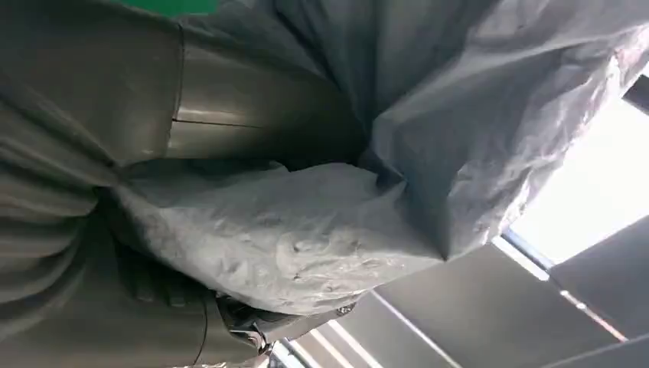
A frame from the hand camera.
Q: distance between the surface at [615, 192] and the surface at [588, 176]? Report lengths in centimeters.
15.4 cm
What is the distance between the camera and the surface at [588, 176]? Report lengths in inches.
76.0 in
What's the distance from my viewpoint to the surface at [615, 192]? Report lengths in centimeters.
188.3 cm
